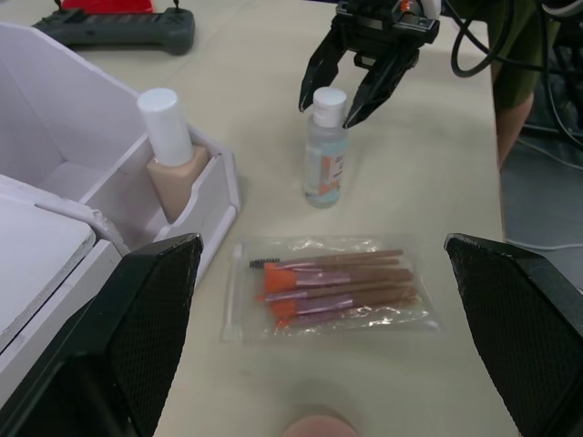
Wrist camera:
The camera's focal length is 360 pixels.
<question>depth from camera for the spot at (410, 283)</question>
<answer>10.5 inches.</answer>
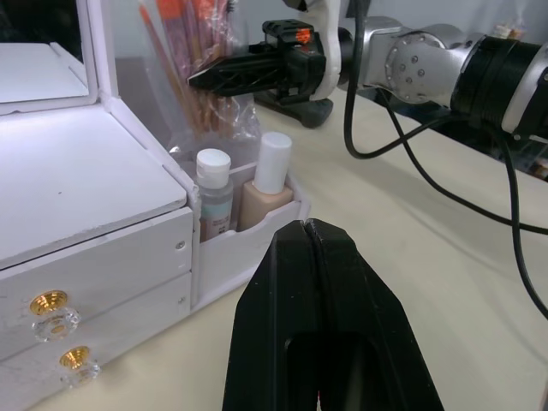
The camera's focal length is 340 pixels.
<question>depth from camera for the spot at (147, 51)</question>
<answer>9.4 inches.</answer>
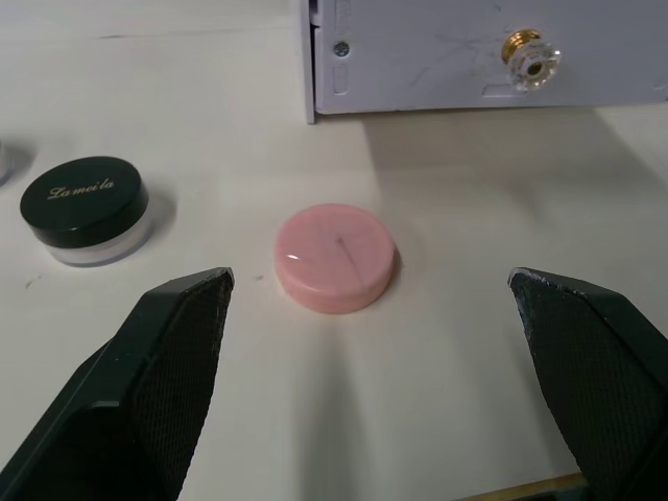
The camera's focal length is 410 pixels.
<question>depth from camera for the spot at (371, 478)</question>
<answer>5.5 inches.</answer>
